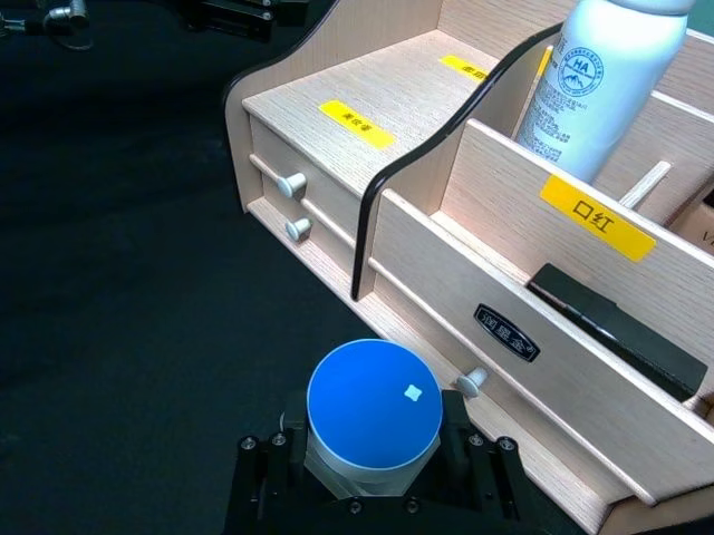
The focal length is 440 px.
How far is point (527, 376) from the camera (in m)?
0.185
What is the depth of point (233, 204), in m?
0.313
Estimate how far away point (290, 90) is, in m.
0.258
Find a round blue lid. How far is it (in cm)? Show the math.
Pixel: (373, 392)
Edge pixels: (307, 405), (441, 405)
Size in the image = 441 − 307 = 134 px
Real size ≈ 4.8 cm
Depth = focal length × real size / size in the image = 440 × 4.8 / 134 = 15.8 cm
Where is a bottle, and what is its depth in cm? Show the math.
Pixel: (618, 45)
Edge pixels: (558, 42), (648, 96)
Size in the image = √((648 − 558)² + (96 − 42)²) = 105 px
Real size ≈ 4.2 cm
Depth = focal length × real size / size in the image = 440 × 4.2 / 105 = 17.6 cm
